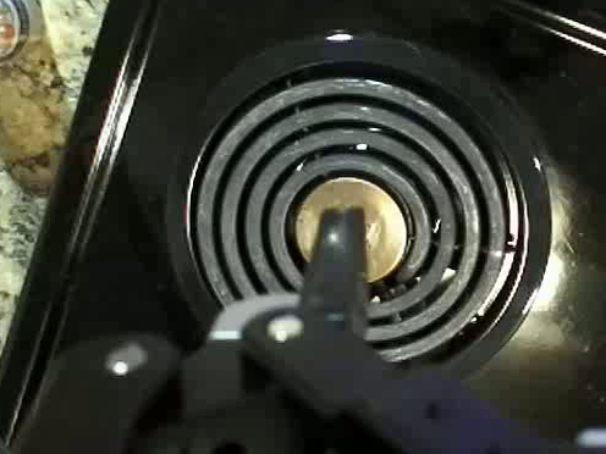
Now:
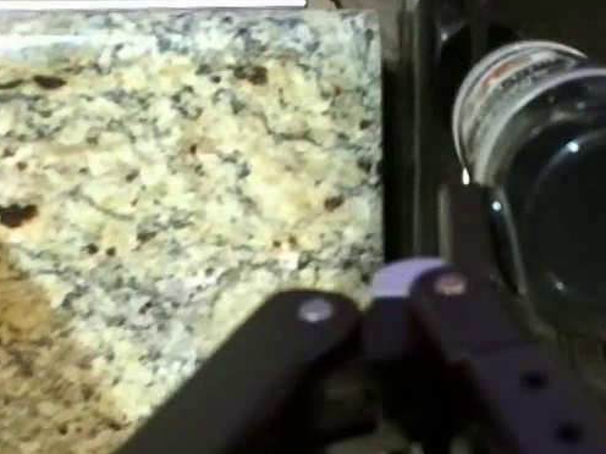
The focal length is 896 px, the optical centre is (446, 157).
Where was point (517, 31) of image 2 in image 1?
out of view
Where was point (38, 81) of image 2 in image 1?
out of view
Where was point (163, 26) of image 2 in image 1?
out of view
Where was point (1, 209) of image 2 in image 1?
out of view
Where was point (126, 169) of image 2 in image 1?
out of view
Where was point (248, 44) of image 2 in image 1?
out of view
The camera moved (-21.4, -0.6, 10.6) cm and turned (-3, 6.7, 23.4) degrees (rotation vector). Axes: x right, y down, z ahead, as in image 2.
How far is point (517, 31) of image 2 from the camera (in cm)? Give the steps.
Match in image 1: out of view, so can't triangulate
Estimated depth ≈ 28.7 cm
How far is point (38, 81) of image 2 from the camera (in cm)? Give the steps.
Match in image 1: out of view, so can't triangulate
Estimated depth ≈ 32.0 cm
